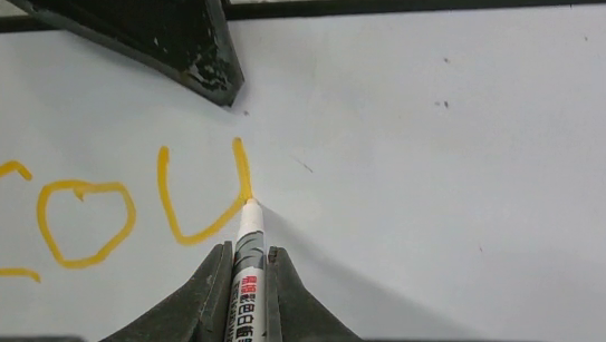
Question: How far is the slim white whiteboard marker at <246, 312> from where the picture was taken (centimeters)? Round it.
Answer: about 11 centimeters

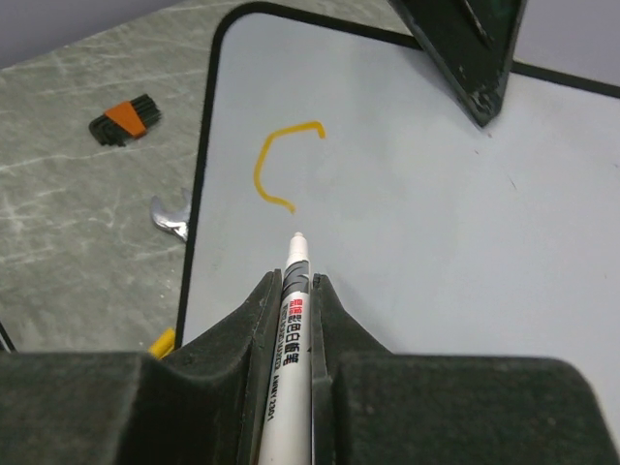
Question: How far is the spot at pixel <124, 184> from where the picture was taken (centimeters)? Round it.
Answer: about 43 centimeters

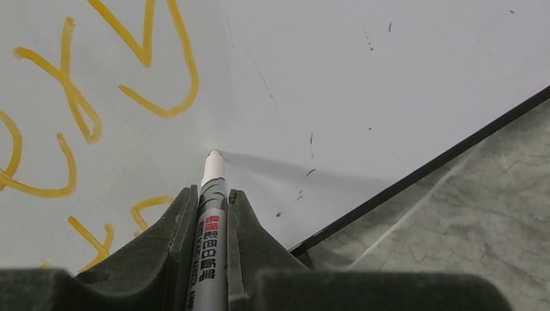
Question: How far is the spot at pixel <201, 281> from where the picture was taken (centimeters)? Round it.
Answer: about 10 centimeters

